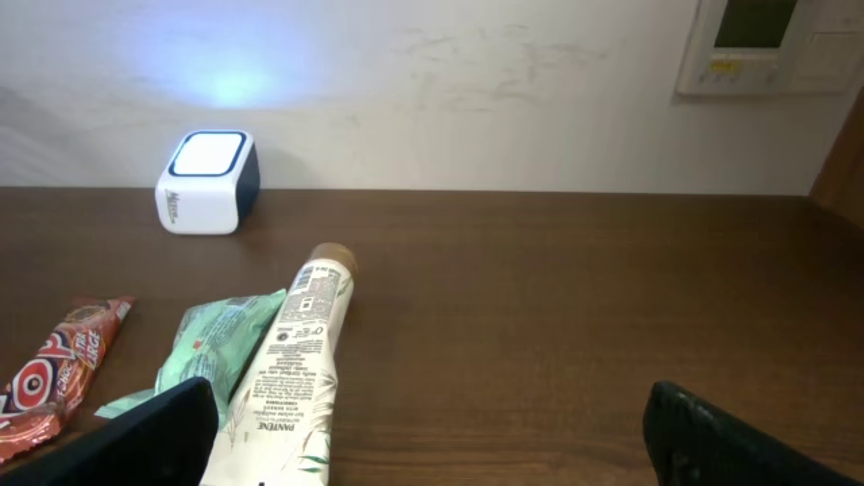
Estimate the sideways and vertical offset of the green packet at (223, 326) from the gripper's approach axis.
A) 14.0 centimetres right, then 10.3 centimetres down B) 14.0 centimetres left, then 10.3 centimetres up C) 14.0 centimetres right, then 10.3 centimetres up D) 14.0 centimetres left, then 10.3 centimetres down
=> D
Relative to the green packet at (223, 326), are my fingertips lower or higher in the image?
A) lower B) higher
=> A
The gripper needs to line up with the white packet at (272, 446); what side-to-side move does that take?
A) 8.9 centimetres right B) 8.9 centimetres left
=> B
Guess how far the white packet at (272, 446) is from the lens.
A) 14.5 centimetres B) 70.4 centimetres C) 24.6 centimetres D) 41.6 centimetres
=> C
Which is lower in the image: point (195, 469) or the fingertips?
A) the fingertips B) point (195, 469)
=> B
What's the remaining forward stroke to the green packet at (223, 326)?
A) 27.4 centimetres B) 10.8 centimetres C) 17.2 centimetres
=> C
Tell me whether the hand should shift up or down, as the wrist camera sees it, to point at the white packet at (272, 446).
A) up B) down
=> B
